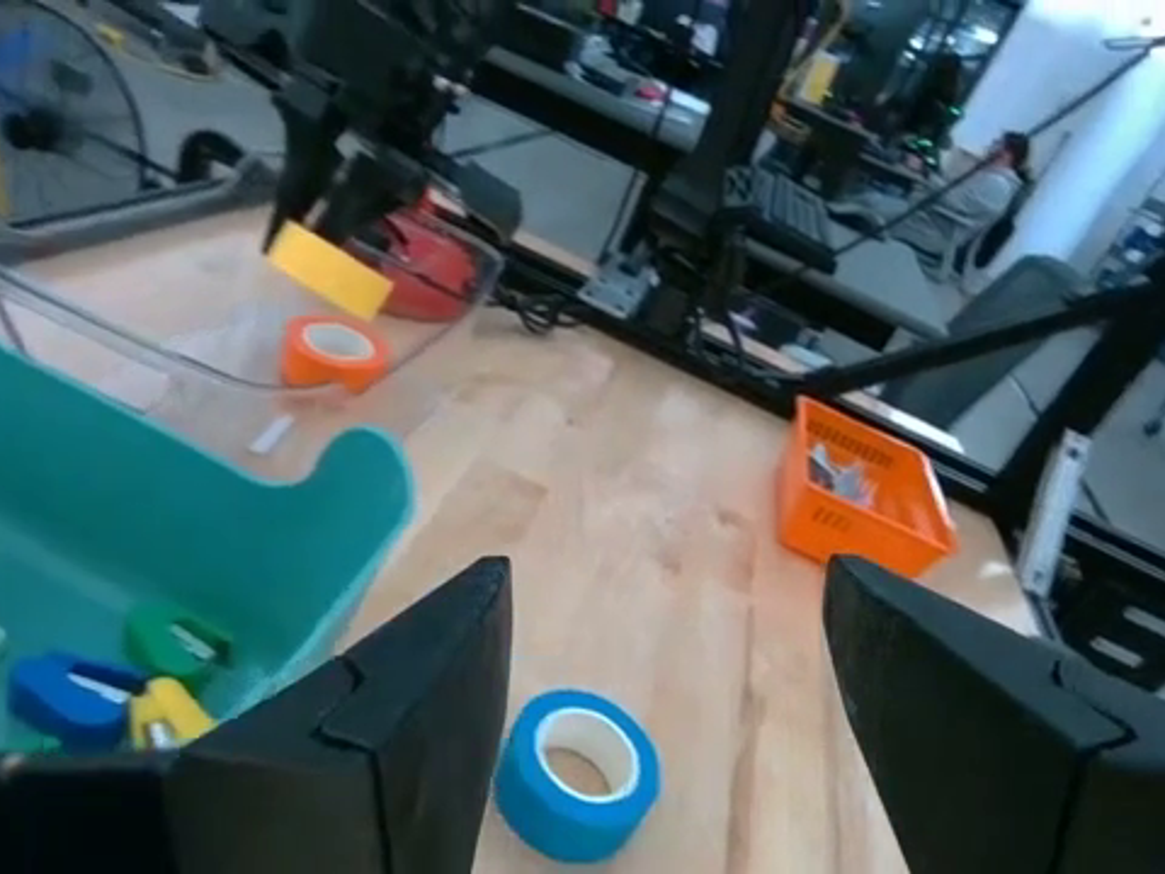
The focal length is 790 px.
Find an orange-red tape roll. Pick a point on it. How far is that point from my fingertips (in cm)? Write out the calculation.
Where the fingertips would meet: at (666, 581), depth ≈ 11.0 cm
Orange-red tape roll: at (331, 350), depth ≈ 48.1 cm
Ahead = object depth - fingertip depth = 48.1 - 11.0 = 37.1 cm
Right of the fingertips ≈ -17.1 cm
Down from the fingertips ≈ -7.6 cm
Straight-line distance = √(ahead² + right² + down²) = √(37.1² + (-17.1)² + (-7.6)²) = 41.6 cm
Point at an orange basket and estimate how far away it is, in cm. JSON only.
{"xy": [891, 530], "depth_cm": 50.6}
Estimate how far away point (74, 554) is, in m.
0.301
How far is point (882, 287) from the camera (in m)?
1.053
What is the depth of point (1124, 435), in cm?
399.3
